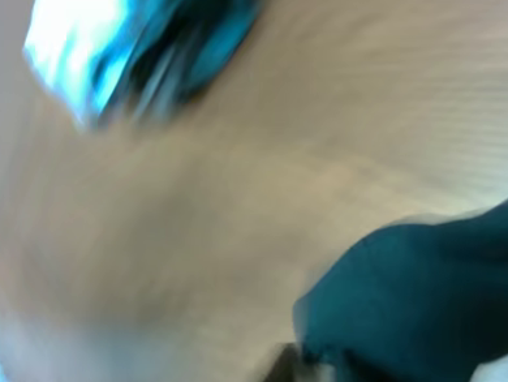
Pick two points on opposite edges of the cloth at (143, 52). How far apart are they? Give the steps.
Actual size ≈ 21.8 cm
Edges: (25, 52), (233, 52)
Size in the image = 233 - 25 = 208 px
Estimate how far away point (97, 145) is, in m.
0.580
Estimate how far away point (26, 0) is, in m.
0.714
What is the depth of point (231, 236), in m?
0.393
